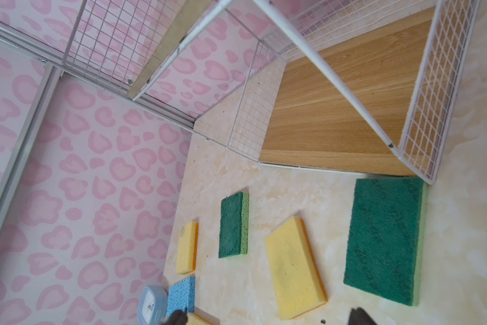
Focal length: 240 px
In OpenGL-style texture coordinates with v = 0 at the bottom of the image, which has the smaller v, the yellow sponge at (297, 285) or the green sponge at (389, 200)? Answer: the yellow sponge
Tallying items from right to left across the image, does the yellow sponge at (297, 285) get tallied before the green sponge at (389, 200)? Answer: no
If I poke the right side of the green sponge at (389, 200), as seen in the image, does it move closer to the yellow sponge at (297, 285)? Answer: yes
